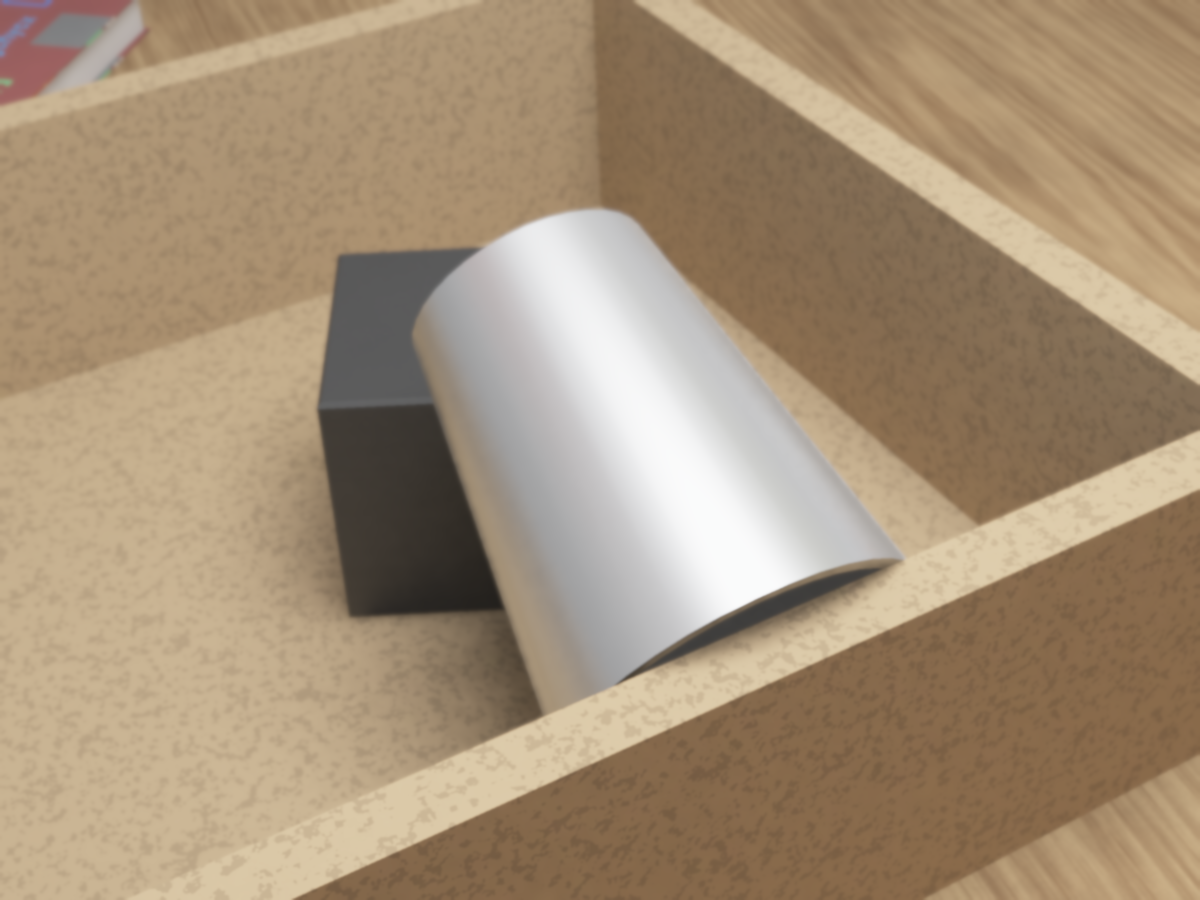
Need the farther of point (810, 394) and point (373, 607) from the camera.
point (810, 394)
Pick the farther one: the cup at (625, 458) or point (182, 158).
point (182, 158)
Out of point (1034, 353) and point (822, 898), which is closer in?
point (822, 898)
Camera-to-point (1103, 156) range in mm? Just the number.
567
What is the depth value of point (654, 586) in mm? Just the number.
294
